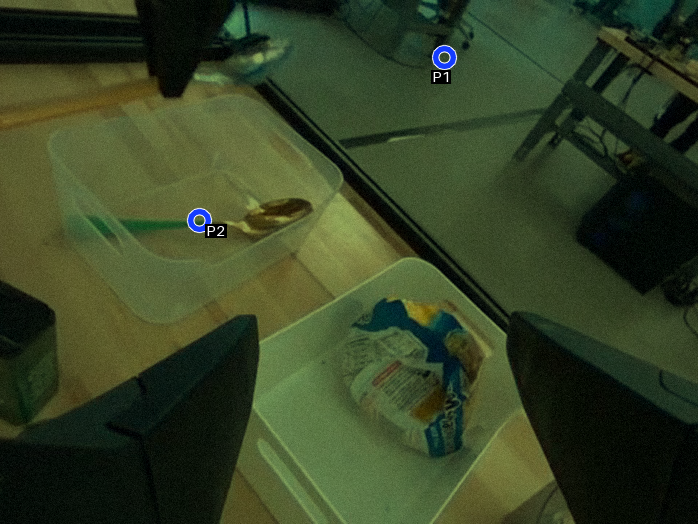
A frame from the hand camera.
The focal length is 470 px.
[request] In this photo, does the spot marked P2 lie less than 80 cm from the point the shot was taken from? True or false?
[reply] true
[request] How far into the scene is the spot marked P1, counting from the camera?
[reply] 372.2 cm
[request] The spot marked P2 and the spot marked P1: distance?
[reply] 375.8 cm
